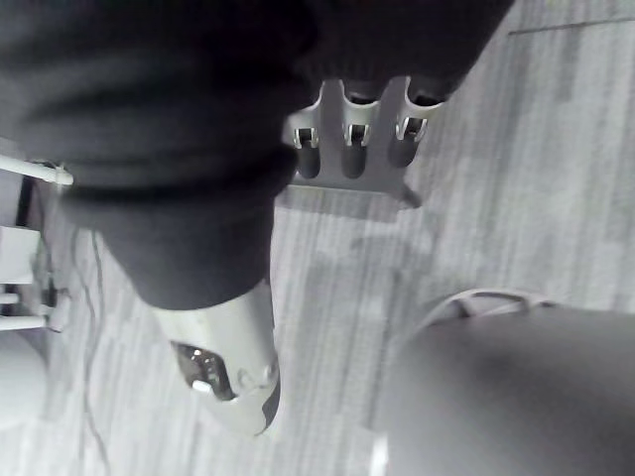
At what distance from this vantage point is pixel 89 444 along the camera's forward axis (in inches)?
44.34

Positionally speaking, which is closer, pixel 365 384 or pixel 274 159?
pixel 274 159

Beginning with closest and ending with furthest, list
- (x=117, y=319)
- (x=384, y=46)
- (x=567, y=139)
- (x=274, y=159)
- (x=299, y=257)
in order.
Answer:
(x=384, y=46)
(x=274, y=159)
(x=567, y=139)
(x=299, y=257)
(x=117, y=319)

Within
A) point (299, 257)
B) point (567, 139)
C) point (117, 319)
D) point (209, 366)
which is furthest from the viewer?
point (117, 319)

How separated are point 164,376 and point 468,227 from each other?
978mm

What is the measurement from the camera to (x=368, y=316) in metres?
0.669

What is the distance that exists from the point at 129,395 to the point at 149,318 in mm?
277

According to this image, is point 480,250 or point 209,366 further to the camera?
point 480,250

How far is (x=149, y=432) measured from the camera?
37.45 inches

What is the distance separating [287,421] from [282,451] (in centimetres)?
7.0

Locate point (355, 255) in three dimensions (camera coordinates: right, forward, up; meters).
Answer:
(0.108, 0.709, -0.018)

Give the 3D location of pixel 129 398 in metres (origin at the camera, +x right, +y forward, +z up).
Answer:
(-0.633, 1.035, -0.527)

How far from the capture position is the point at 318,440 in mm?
667

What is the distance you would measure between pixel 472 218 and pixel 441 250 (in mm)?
87

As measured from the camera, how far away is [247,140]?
77 mm

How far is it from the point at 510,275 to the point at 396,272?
0.687 feet

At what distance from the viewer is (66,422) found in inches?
49.15

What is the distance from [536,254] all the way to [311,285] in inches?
18.43

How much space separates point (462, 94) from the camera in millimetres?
648

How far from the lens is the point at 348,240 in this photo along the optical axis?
72.5 cm

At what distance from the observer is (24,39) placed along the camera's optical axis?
8.2 centimetres

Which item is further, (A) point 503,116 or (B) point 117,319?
(B) point 117,319

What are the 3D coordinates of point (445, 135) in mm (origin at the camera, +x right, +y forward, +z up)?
(296, 653, 246)
